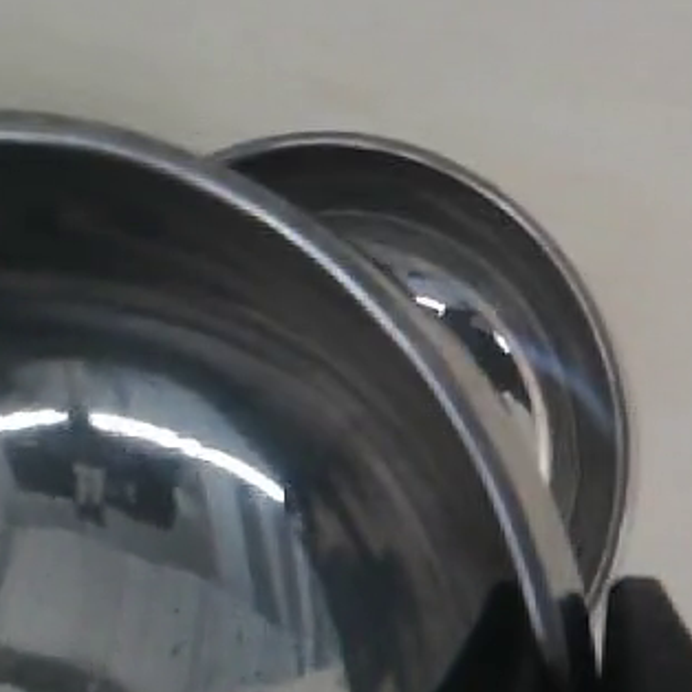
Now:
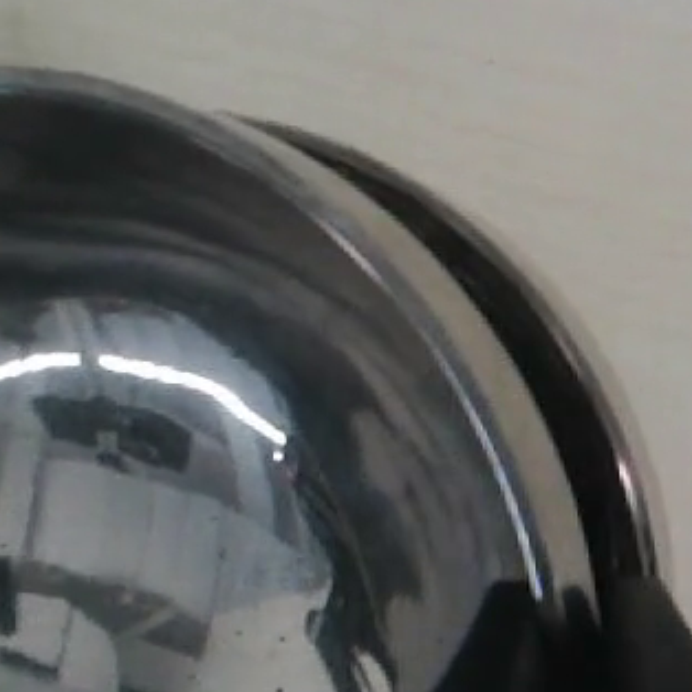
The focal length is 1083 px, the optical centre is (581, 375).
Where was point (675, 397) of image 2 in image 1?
[637, 428]
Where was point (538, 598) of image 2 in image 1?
on the gripper
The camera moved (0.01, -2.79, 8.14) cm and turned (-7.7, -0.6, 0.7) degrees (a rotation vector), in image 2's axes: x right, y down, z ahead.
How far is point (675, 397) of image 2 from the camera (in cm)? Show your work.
In image 1: (637, 428)
Lens distortion: small
Corrected for the turn = (637, 428) rotated by (7.7, 0.6, -0.7) degrees = (648, 281)
Disparity in y = 281 - 397 = -116 px
Pixels from centre = 281 - 375 = -94 px
Depth = (focal length * move down - pixels from centre * move ahead) / disparity = (1083 * (-2.79) - (-94) * 8.14) / (-116) = (-3021.57 - (-765.16)) / (-116) = -2256.41 / (-116) = 19.5 cm
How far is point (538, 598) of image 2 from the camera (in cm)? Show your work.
In image 1: it moves with the camera, so can't triangulate
Depth by eye: about 10.9 cm
